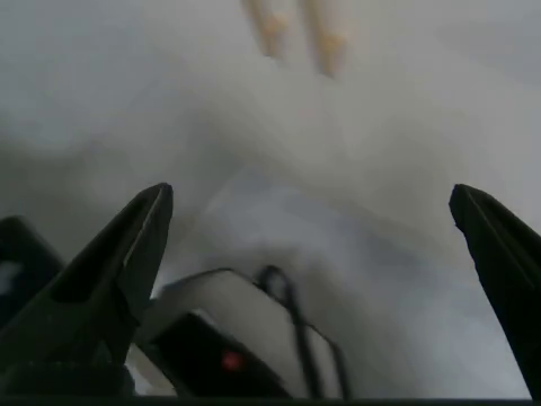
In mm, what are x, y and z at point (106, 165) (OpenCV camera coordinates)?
(-365, -84, 837)

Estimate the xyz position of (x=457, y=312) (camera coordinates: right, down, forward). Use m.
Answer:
(0.392, 0.231, 0.747)

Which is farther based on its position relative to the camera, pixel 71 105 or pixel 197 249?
pixel 197 249

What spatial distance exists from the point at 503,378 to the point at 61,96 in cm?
99.4

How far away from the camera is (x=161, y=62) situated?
824mm

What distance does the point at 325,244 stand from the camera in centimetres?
90.2

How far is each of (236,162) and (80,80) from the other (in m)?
0.469

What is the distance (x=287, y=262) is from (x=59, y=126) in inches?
22.69

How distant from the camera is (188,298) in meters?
0.712

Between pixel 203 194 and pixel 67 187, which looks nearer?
pixel 67 187

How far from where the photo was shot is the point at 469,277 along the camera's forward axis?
766 mm

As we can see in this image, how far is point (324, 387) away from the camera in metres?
0.576

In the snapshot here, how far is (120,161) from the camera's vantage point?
85.9 cm

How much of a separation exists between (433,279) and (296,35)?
57.5 centimetres

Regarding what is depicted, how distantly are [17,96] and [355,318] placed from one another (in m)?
0.787

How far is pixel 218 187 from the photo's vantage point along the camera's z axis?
108.0 cm

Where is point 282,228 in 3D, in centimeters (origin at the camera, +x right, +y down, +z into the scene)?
(3.3, 6.7, 95.7)

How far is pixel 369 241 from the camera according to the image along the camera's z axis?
867 mm

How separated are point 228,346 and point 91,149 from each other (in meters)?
0.500

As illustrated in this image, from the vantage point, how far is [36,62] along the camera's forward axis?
651 mm
